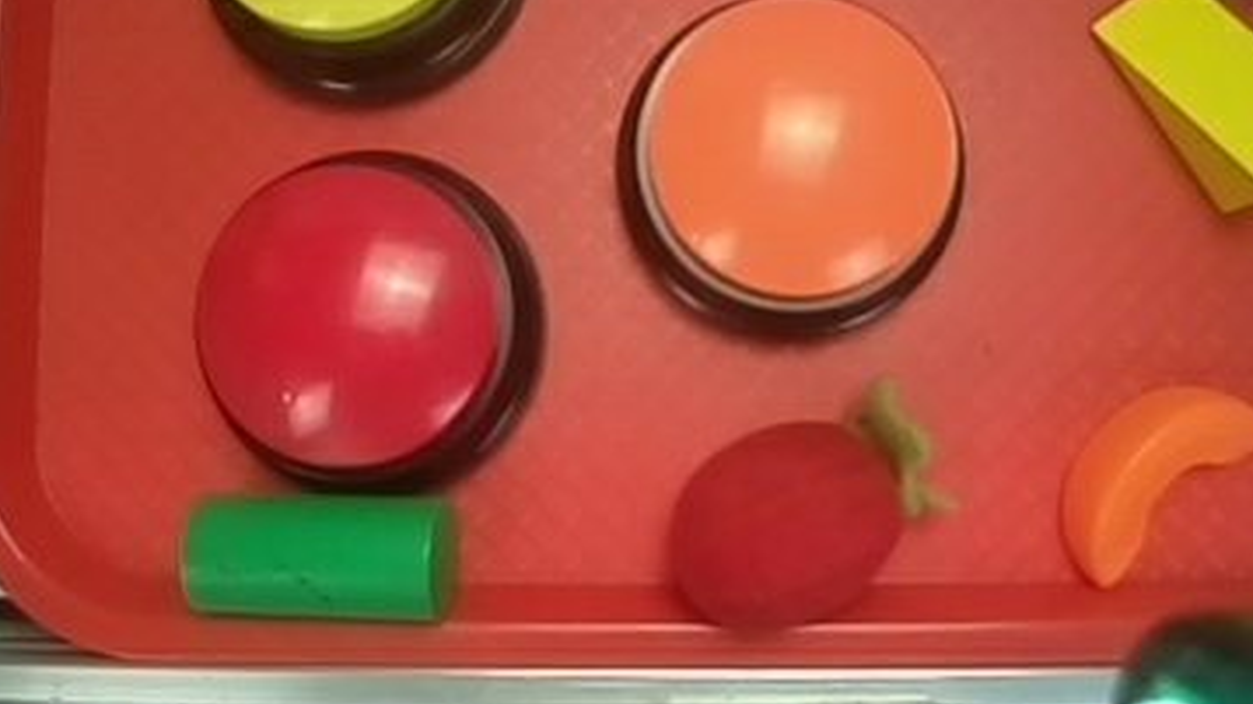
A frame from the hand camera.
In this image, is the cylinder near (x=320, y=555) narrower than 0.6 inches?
no

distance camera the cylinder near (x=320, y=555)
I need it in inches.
That's 10.4 inches.

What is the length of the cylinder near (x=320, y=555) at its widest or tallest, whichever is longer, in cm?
around 6.4 centimeters

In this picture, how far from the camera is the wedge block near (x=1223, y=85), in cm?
Approximately 28.4 centimeters.

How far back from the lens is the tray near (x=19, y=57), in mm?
Somewhere near 287 millimeters.

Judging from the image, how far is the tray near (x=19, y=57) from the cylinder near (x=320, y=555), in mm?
That's roughly 152 millimeters.

